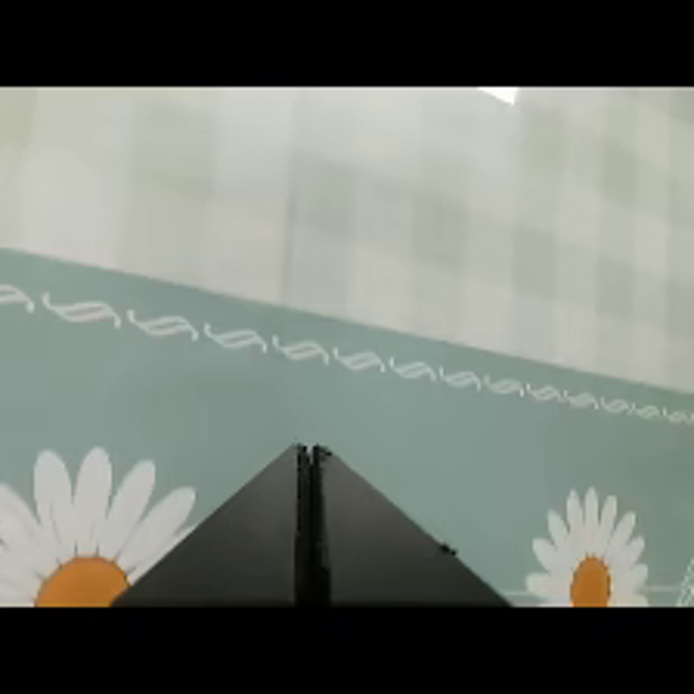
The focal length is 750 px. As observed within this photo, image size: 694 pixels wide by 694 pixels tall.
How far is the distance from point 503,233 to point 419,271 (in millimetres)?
72

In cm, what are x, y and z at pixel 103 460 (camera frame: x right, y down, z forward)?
(-8.9, 4.1, 30.2)

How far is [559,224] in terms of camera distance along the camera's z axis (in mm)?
472

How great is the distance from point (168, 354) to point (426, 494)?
161 millimetres

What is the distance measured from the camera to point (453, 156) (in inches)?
16.70

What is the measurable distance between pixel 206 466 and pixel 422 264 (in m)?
0.165

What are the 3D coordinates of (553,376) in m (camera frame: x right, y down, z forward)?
(0.142, 0.011, 0.459)

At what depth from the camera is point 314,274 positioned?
1.202 feet

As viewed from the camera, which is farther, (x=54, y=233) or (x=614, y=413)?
(x=614, y=413)

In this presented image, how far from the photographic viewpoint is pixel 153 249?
32.0 centimetres

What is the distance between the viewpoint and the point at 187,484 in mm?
322

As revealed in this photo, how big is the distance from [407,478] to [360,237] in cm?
12.8

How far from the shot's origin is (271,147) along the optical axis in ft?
1.170

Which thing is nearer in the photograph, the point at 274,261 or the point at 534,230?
the point at 274,261

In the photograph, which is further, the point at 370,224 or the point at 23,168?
the point at 370,224

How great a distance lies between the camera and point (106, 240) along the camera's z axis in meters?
0.309

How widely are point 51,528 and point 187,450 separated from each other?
0.063 meters

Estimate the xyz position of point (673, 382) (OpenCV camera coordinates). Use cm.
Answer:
(25.0, 1.7, 53.0)

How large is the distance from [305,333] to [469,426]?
4.64 inches

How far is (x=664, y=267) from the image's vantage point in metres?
0.533

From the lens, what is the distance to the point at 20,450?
0.285 m
